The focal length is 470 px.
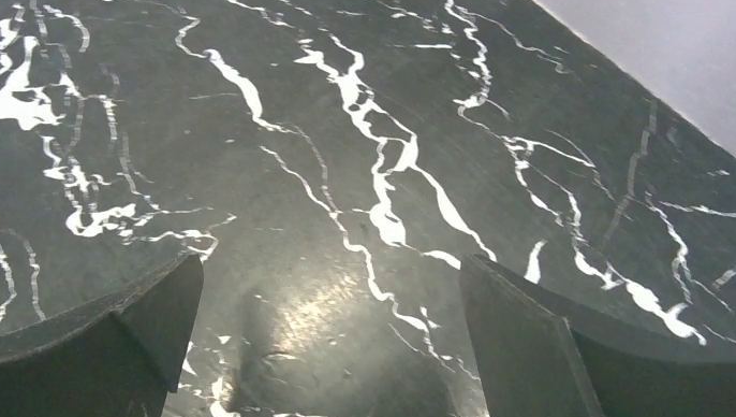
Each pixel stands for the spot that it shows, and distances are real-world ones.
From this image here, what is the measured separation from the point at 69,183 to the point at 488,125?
0.202m

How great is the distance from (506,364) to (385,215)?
108 millimetres

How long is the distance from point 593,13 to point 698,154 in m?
0.082

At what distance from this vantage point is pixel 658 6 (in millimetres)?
206

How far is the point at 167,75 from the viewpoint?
23.0 centimetres

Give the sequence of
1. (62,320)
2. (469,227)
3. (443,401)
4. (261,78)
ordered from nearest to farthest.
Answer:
(62,320) → (443,401) → (469,227) → (261,78)

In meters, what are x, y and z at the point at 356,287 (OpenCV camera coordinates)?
(-0.005, 0.034, 0.200)

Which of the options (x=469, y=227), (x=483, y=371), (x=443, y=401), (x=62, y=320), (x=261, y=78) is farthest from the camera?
(x=261, y=78)

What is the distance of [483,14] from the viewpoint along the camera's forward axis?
24.7 centimetres

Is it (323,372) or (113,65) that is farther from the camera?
(113,65)

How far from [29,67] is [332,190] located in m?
0.174

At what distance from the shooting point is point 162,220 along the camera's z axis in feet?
0.675

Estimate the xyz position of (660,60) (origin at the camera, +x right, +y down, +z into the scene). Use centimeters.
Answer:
(13.4, -6.8, 22.2)

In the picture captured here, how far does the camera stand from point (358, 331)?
194 millimetres

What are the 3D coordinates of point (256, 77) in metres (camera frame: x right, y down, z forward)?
(-0.056, -0.066, 0.231)

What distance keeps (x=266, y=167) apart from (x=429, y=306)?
9.7cm

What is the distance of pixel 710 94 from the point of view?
0.705ft

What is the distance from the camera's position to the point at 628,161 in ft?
0.731

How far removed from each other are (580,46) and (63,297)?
274mm

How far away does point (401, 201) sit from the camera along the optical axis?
213 millimetres

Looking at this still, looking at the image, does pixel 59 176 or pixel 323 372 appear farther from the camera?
pixel 59 176

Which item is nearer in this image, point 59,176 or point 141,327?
point 141,327

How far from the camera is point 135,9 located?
242 mm
